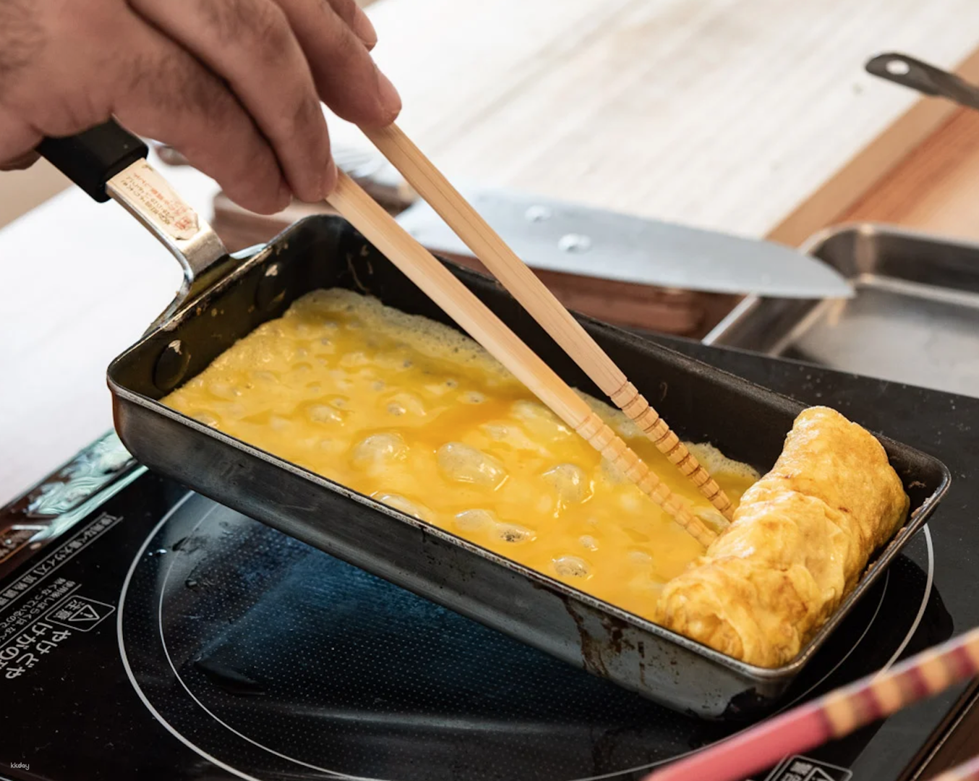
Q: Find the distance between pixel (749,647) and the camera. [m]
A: Pixel (749,647) sits about 0.416 m away.
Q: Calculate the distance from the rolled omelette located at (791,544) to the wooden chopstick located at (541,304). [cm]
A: Close to 9.2 cm.
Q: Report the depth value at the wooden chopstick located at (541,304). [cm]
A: Around 48.2 cm.
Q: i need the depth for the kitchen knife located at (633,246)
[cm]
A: Approximately 64.9 cm.
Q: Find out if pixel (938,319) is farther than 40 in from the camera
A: No.
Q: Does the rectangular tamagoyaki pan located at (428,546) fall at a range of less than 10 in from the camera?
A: No.
